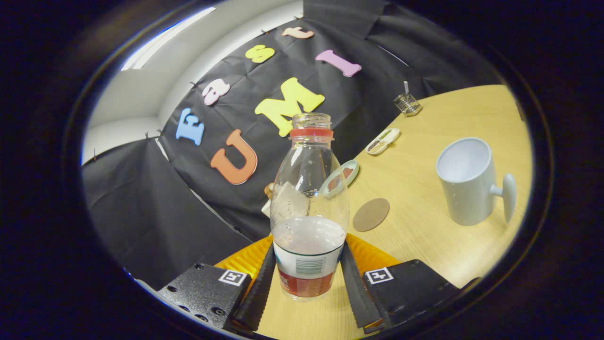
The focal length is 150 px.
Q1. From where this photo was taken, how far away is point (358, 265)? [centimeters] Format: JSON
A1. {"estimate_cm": 8.4}

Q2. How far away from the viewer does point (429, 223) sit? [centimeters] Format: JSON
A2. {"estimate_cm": 19.9}

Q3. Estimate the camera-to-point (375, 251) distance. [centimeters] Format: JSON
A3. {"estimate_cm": 9.8}

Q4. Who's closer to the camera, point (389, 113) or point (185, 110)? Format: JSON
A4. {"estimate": "point (389, 113)"}

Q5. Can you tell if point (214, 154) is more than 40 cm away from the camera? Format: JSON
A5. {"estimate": true}

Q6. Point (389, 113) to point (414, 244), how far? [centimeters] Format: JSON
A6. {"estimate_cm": 84.0}

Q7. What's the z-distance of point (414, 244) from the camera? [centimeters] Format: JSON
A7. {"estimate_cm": 19.2}

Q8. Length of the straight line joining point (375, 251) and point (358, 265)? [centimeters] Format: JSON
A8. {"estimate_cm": 2.4}

